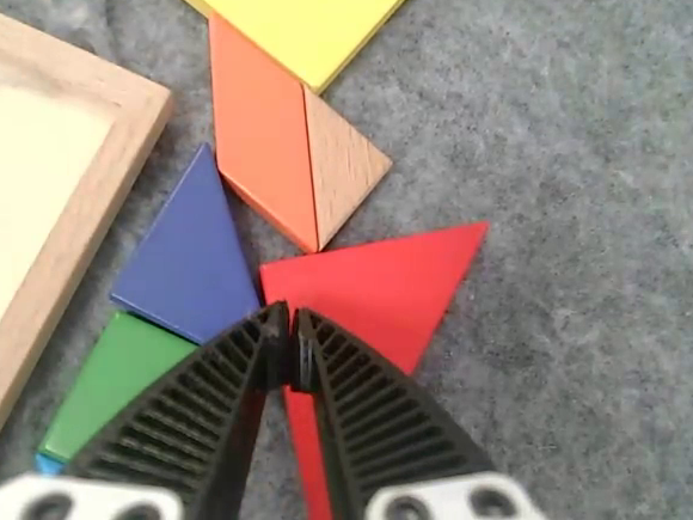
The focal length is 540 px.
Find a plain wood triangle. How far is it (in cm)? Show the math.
Position in the image: (342, 167)
Edges: (312, 166), (389, 159)
Apparent size = √((389 − 312)² + (166 − 159)²) = 77 px
Actual size ≈ 2.3 cm
Distance from the camera = focal length × actual size ÷ apparent size = 540 × 2.3 ÷ 77 = 16.1 cm
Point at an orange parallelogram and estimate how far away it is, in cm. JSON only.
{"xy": [261, 126], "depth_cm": 15.3}
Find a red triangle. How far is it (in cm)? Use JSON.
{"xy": [390, 287], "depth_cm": 15.0}
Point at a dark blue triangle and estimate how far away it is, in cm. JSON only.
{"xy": [192, 257], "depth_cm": 14.1}
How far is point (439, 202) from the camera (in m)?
0.164
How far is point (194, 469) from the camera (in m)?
0.084
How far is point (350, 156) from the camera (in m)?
0.157
